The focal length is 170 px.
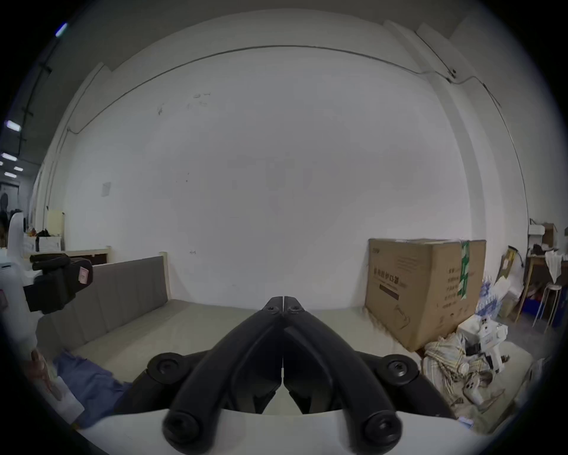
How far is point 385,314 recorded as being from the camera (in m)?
0.77

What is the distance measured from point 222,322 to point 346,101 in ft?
6.12

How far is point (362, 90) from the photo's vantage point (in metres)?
1.09

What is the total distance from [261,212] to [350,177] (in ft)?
2.16

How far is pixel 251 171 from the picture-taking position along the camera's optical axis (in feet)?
3.63

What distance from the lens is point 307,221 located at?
1.08m

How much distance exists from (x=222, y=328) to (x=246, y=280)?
14.76 inches

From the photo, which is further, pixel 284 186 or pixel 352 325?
pixel 284 186

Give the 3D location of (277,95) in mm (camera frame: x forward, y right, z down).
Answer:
(1119, -52, -1098)

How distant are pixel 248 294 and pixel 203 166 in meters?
0.99

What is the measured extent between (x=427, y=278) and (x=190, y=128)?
1860mm

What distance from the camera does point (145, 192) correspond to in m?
1.15

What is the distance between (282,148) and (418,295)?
3.860 feet

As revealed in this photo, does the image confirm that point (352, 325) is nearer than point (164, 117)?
Yes

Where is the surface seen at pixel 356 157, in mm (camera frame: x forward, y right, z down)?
(1081, 524, -509)

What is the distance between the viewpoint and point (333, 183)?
42.66 inches

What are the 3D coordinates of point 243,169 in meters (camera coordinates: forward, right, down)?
(1.111, -0.284, -0.408)

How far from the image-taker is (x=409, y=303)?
1.891ft

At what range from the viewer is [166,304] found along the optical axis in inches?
38.31

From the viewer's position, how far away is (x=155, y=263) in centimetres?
95.3

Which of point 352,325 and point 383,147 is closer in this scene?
point 352,325
